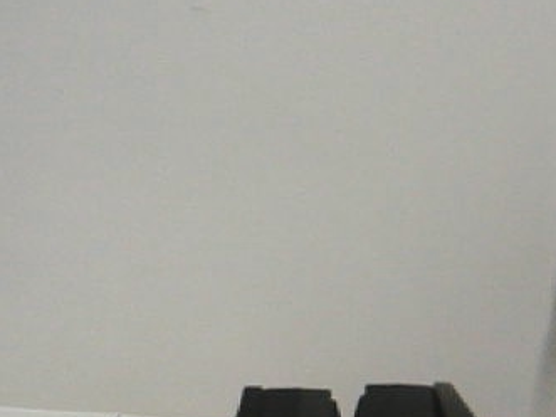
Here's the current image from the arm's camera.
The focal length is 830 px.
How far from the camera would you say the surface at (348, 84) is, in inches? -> roughly 33.6 in
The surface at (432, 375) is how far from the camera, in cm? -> roughly 85.5 cm
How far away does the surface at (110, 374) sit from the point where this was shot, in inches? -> roughly 36.0 in
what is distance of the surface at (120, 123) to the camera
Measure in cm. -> roughly 89.2 cm
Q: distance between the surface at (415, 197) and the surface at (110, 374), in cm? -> roughly 37.9 cm
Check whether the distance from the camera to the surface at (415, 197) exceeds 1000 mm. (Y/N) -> N
